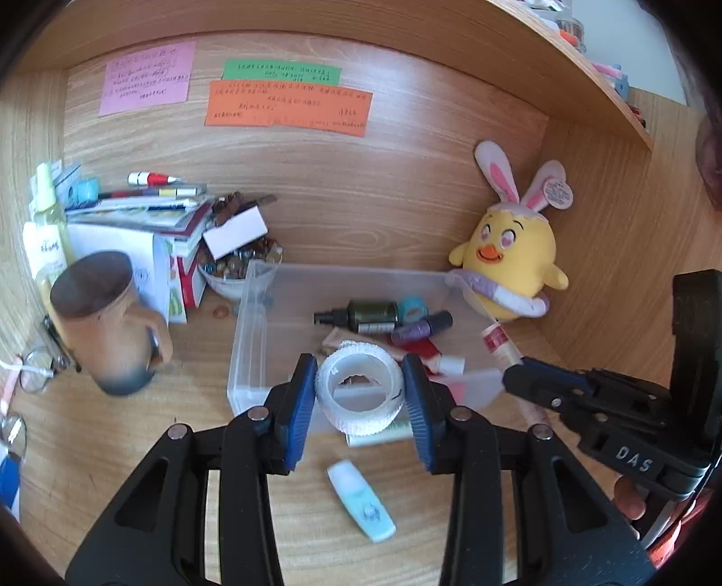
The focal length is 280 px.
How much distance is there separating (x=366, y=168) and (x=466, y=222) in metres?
0.202

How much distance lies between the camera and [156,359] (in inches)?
8.00

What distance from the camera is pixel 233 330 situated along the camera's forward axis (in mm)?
299

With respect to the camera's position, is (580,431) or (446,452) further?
(580,431)

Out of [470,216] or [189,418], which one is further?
[470,216]

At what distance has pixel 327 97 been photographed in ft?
0.934

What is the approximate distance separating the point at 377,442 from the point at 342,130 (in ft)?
1.181

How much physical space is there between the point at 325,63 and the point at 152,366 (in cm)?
38.6

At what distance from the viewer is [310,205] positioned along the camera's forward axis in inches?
14.54

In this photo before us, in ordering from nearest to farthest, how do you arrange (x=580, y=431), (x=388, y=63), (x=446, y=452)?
(x=446, y=452) < (x=580, y=431) < (x=388, y=63)

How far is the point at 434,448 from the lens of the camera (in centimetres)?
6.9

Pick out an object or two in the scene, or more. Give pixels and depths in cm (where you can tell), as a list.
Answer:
- white tape roll [359, 393]: 18.2 cm
- teal highlighter [361, 506]: 16.0 cm
- desk [136, 442]

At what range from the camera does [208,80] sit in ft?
0.743

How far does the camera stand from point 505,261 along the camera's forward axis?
346 millimetres

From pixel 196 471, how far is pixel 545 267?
420 millimetres

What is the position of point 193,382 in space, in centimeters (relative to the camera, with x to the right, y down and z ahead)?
(-16.6, 8.9, 22.8)

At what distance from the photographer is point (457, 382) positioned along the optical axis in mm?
209

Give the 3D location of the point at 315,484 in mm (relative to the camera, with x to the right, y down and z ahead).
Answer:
(-36, 153, 180)
